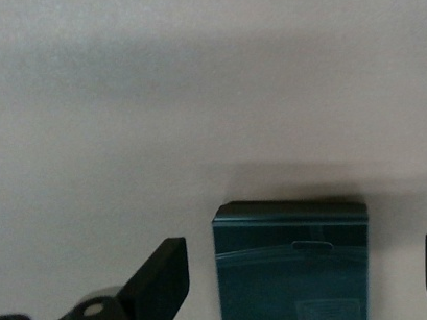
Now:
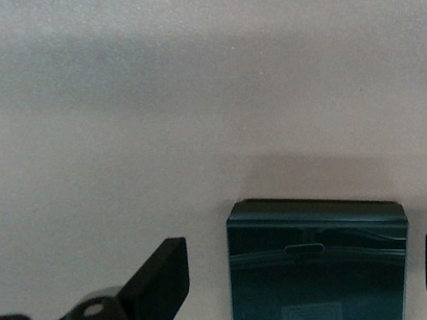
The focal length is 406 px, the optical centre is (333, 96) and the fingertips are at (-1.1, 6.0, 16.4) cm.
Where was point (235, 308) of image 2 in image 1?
[223, 306]
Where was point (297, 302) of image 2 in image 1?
[281, 300]
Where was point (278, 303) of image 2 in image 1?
[263, 301]
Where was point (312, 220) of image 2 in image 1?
[290, 220]
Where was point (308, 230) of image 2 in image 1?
[284, 229]
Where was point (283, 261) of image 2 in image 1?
[266, 258]
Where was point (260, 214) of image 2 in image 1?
[243, 214]
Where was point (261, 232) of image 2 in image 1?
[244, 231]
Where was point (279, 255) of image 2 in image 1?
[262, 253]
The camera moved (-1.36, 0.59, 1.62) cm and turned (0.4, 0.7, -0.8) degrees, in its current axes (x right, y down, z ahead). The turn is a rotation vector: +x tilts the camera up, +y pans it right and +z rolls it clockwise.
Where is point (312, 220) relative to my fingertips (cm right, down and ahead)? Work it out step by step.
In image 1: (290, 220)
Lens distortion: small
Corrected for the turn = (290, 220) rotated by (-0.4, -0.7, 0.8) degrees = (283, 223)
Disparity in x = 283 - 312 = -29 px
Pixels from centre = 283 - 333 = -50 px
Depth = (focal length × move right - pixels from centre × move ahead) / disparity = (406 × (-1.36) - (-50) × 1.62) / (-29) = (-552.16 - (-81)) / (-29) = -471.16 / (-29) = 16.2 cm
Right of the camera = (x - centre x) × depth / focal length = (312 - 333) × 16.2 / 406 = -0.8 cm
Down from the camera = (y - centre y) × depth / focal length = (220 - 96) × 16.2 / 406 = 4.9 cm
Offset = (right, down, depth) - fingertips = (-0.8, 4.9, 16.2) - (-1.1, 6.0, 16.4) = (0.3, -1.1, -0.2) cm
Between the fingers? yes
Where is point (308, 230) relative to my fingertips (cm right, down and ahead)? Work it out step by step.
In image 1: (284, 229)
Lens distortion: small
Corrected for the turn = (284, 229) rotated by (-0.4, -0.7, 0.8) degrees = (277, 232)
Disparity in x = 277 - 308 = -31 px
Pixels from centre = 277 - 333 = -56 px
Depth = (focal length × move right - pixels from centre × move ahead) / disparity = (406 × (-1.36) - (-56) × 1.62) / (-31) = (-552.16 - (-90.72)) / (-31) = -461.44 / (-31) = 14.9 cm
Right of the camera = (x - centre x) × depth / focal length = (308 - 333) × 14.9 / 406 = -0.9 cm
Down from the camera = (y - centre y) × depth / focal length = (230 - 96) × 14.9 / 406 = 4.9 cm
Offset = (right, down, depth) - fingertips = (-0.9, 4.9, 14.9) - (-1.1, 6.0, 16.4) = (0.2, -1.1, -1.5) cm
Between the fingers? maybe
